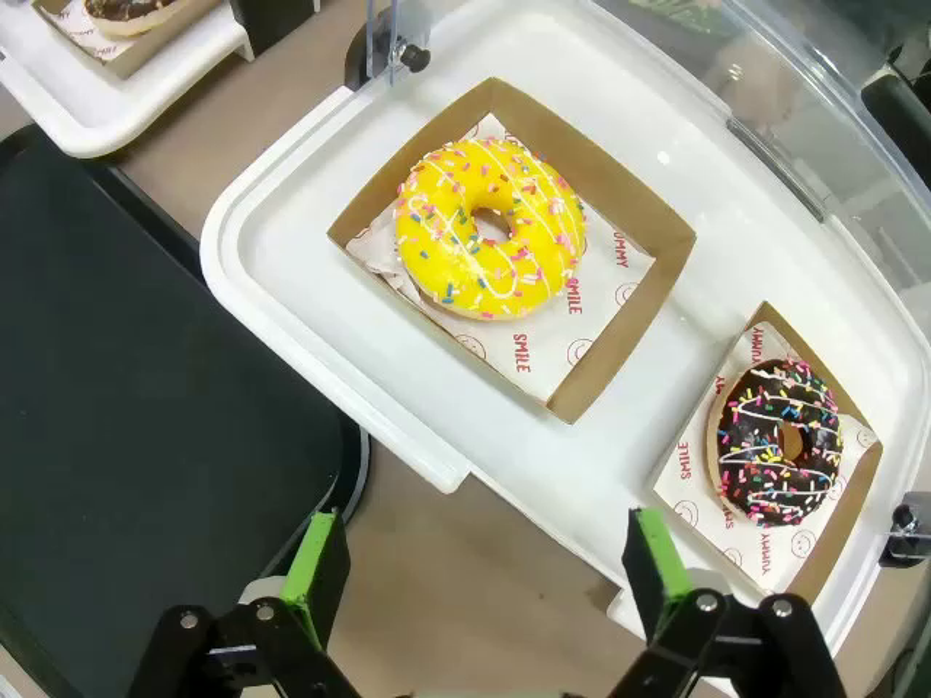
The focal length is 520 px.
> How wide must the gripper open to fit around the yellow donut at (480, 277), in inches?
about 3.6 in
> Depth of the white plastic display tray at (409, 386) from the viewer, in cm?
about 24.9 cm
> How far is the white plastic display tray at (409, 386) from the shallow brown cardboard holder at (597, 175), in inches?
about 5.9 in
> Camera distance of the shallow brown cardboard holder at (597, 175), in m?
about 0.264 m
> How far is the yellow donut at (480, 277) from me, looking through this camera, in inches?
about 9.1 in
